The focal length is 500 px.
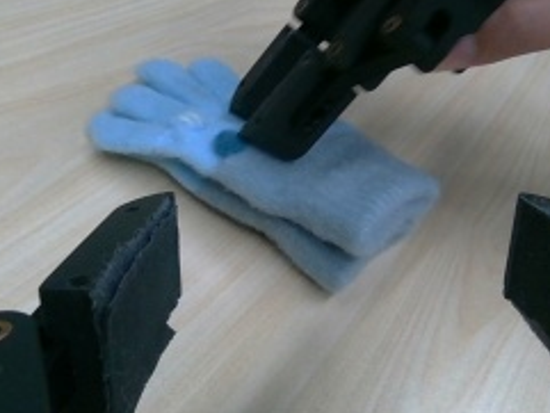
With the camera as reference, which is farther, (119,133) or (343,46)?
(119,133)

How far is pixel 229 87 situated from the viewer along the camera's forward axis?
0.733 ft

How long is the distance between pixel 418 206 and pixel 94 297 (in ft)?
0.489

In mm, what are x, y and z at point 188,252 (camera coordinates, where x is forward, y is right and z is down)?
(181, -31, 16)

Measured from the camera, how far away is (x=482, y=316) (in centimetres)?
19.1

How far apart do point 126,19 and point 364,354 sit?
0.212m

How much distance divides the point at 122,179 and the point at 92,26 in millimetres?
108

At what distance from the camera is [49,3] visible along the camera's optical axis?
0.260 metres

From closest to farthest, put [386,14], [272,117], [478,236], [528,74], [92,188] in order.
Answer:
[386,14] → [272,117] → [92,188] → [478,236] → [528,74]

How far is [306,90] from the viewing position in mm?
163

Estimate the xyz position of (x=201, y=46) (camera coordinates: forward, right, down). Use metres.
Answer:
(0.269, -0.039, -0.087)

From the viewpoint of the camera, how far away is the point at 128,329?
0.251 feet

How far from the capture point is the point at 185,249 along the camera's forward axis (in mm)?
182

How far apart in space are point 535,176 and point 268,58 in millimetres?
170

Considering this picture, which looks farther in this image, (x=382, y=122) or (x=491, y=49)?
(x=382, y=122)

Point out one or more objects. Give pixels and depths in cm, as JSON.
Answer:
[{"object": "glove", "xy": [332, 199], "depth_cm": 17.1}]

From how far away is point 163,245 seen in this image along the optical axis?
9.0 cm

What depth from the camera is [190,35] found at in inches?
10.72
